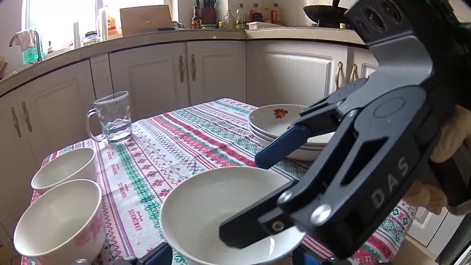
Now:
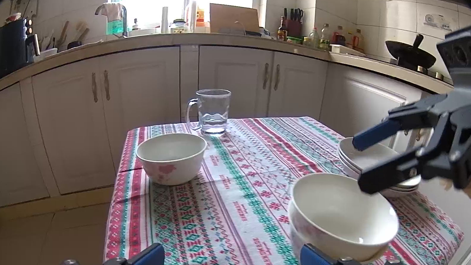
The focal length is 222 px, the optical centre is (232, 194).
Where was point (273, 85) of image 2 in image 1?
[190, 76]
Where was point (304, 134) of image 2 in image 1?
[218, 116]
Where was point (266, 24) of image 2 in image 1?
[180, 17]
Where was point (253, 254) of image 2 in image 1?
out of view
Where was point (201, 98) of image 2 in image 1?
[97, 107]
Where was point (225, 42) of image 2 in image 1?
[134, 44]
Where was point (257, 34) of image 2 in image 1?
[170, 29]
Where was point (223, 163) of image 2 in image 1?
[123, 170]
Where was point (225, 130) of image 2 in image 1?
[131, 134]
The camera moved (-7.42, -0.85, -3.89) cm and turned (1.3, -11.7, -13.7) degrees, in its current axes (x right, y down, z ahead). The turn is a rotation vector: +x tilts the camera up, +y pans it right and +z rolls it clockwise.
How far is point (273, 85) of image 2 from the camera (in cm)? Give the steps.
In image 1: (190, 76)
Lens distortion: too large to triangulate
Depth by eye ≈ 103.9 cm
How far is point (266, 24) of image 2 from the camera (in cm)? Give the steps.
In image 1: (180, 17)
Lens distortion: too large to triangulate
Depth by eye ≈ 120.1 cm
